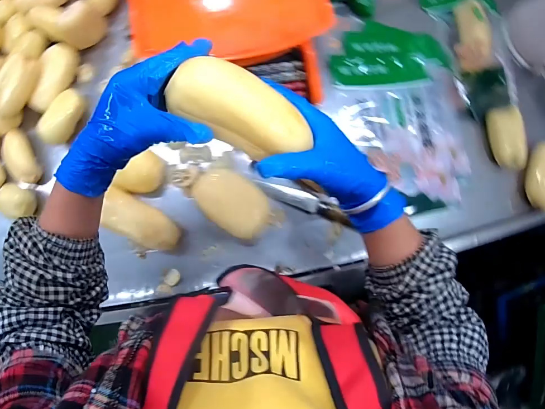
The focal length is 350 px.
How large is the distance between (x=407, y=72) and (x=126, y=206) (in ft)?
1.810

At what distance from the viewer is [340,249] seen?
0.557 meters

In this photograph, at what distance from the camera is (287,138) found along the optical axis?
299mm

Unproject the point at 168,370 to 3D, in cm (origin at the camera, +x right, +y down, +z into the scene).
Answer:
(-6.0, 10.0, 18.3)

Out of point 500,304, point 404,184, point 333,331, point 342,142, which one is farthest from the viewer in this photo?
point 500,304

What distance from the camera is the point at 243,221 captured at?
504mm

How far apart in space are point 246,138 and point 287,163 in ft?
0.136

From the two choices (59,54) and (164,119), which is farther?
(59,54)

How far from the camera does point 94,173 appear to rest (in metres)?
0.282

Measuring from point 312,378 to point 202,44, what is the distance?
0.986 feet

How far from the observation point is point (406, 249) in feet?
1.091

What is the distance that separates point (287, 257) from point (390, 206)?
25.0 cm

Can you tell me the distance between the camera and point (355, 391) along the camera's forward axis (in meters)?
0.183

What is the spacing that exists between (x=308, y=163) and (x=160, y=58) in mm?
160

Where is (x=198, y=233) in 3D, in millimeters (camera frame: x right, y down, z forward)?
(-120, 47, 545)

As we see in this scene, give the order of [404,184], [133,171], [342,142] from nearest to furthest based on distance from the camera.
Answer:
1. [342,142]
2. [133,171]
3. [404,184]

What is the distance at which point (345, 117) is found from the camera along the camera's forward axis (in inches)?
22.23

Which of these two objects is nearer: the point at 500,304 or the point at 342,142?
the point at 342,142

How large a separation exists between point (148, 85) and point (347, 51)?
42.4cm

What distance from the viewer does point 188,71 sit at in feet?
0.905

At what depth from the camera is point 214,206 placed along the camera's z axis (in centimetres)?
50.2

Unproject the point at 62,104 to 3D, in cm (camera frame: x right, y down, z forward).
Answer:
(-35.9, -18.4, 50.4)

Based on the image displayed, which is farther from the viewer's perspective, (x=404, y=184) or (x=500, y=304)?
(x=500, y=304)
